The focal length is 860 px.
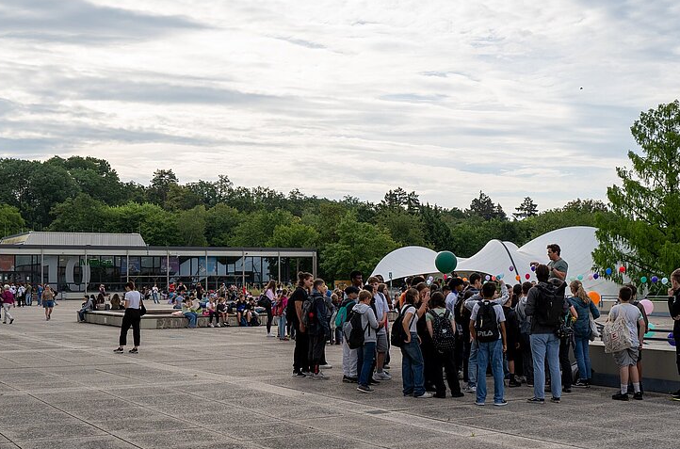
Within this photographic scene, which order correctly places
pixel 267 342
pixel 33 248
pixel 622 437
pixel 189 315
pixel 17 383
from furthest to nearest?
pixel 33 248 → pixel 189 315 → pixel 267 342 → pixel 17 383 → pixel 622 437

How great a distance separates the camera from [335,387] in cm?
1369

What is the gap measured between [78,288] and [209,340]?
53.3m

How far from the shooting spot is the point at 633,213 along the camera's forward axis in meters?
55.0

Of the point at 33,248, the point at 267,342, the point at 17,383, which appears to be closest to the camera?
the point at 17,383

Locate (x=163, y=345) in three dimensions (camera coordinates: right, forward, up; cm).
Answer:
(-452, 2200, -311)

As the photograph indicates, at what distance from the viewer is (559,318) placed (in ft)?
40.0

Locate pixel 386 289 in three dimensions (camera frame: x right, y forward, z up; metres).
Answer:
(0.87, 16.08, -1.21)

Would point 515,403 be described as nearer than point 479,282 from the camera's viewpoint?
Yes

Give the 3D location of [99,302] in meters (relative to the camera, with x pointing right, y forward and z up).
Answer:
(-10.85, 38.69, -3.53)

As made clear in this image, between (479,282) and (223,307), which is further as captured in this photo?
(223,307)

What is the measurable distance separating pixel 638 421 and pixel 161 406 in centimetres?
602

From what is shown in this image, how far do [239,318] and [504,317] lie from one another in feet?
69.2

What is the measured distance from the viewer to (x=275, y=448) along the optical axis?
28.4 feet

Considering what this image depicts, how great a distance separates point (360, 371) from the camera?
13726mm

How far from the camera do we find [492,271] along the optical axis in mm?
74384

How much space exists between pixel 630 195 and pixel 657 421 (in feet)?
154

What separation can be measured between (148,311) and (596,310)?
26.9 m

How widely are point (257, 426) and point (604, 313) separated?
34794 mm

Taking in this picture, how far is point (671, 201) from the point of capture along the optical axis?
52597 mm

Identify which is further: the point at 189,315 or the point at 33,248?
the point at 33,248

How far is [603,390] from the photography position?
13.5 meters

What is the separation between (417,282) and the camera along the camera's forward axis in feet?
47.1
